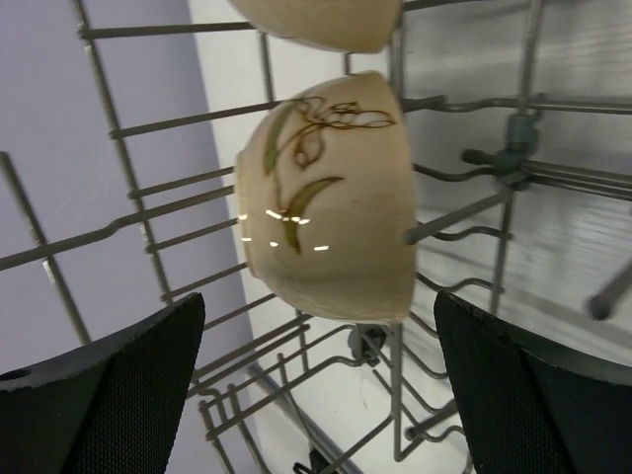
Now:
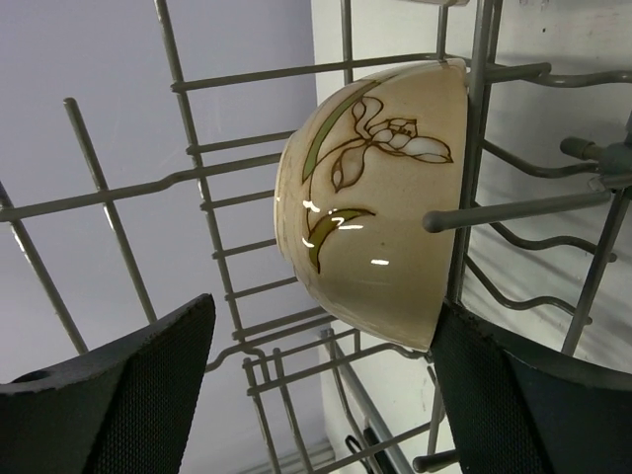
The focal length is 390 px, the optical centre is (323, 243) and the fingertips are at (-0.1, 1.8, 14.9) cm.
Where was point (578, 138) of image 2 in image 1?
[473, 149]
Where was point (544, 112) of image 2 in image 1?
[444, 133]
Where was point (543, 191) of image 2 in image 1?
[450, 196]
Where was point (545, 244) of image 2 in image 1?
[461, 235]
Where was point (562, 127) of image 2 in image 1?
[459, 143]
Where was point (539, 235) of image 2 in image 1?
[456, 228]
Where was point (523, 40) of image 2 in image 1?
[421, 82]
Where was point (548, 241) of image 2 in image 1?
[463, 232]
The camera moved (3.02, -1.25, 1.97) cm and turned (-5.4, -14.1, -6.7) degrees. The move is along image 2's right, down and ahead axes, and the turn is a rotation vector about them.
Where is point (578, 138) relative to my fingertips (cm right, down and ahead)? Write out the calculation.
In image 1: (473, 149)
Lens distortion: small
Without the rotation = (473, 149) rotated by (5.4, 14.1, 6.7) degrees = (619, 120)
Disparity in x = 619 - 578 = 41 px
Pixels from centre = 619 - 323 = 296 px
Depth = (focal length * move right - pixels from centre * move ahead) / disparity = (390 * 3.02 - 296 * 1.97) / 41 = (1177.8 - 583.12) / 41 = 594.68 / 41 = 14.5 cm
Right of the camera ~ 9.6 cm
Down from the camera ~ -4.0 cm
Offset = (right, down, depth) - fingertips = (9.6, -4.0, 14.5) - (-0.1, 1.8, 14.9) = (9.7, -5.8, -0.4) cm
Between the fingers? no
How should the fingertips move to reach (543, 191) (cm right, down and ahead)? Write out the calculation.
In image 1: (450, 196)
Lens distortion: small
Without the rotation = (450, 196) rotated by (5.4, 14.1, 6.7) degrees = (579, 173)
Disparity in x = 579 - 543 = 36 px
Pixels from centre = 579 - 323 = 256 px
Depth = (focal length * move right - pixels from centre * move ahead) / disparity = (390 * 3.02 - 256 * 1.97) / 36 = (1177.8 - 504.32) / 36 = 673.48 / 36 = 18.7 cm
Right of the camera = (x - centre x) * depth / focal length = (543 - 323) * 18.7 / 390 = 10.5 cm
Down from the camera = (y - centre y) * depth / focal length = (191 - 243) * 18.7 / 390 = -2.5 cm
Offset = (right, down, depth) - fingertips = (10.5, -2.5, 18.7) - (-0.1, 1.8, 14.9) = (10.6, -4.3, 3.8) cm
Between the fingers? no
